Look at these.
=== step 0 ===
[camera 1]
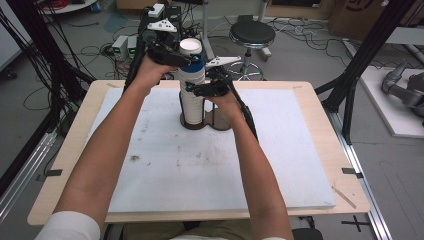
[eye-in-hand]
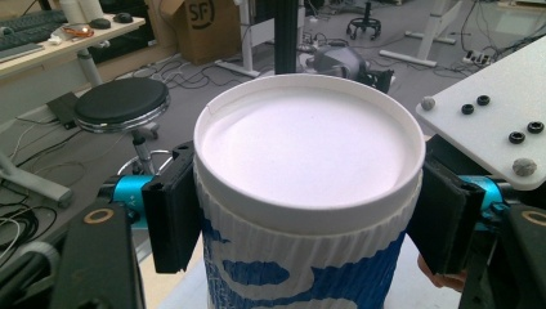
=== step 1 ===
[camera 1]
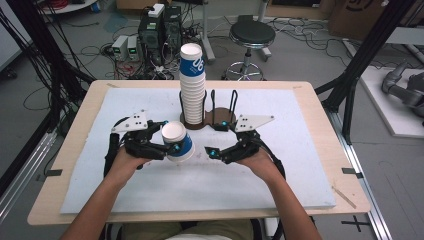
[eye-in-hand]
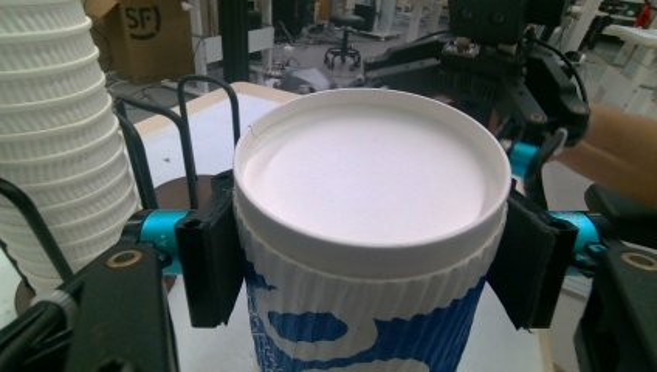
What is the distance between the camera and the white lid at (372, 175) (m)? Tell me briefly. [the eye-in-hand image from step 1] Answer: About 0.08 m from the camera.
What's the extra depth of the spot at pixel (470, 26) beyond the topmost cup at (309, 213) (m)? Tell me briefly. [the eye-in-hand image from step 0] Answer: The spot at pixel (470, 26) is farther by 3.16 m.
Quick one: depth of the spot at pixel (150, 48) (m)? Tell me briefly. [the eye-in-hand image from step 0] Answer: Looks like 2.45 m.
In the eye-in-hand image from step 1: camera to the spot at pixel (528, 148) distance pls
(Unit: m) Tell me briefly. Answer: About 0.15 m from the camera.
